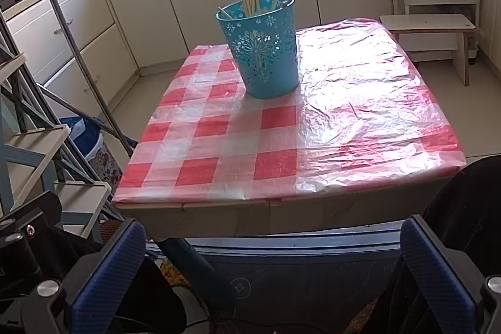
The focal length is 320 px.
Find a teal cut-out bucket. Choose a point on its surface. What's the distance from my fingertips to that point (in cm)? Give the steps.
Where the fingertips would meet: at (275, 220), depth ~ 12.9 cm
Teal cut-out bucket: at (264, 40), depth ~ 48.3 cm
Ahead = object depth - fingertip depth = 48.3 - 12.9 = 35.4 cm
Right of the fingertips ~ -1.5 cm
Down from the fingertips ~ -18.4 cm
Total distance = sqrt(ahead**2 + right**2 + down**2) = sqrt(35.4**2 + (-1.5)**2 + (-18.4)**2) = 39.9 cm
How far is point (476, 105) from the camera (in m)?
1.029
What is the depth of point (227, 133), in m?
0.505
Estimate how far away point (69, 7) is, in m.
1.217
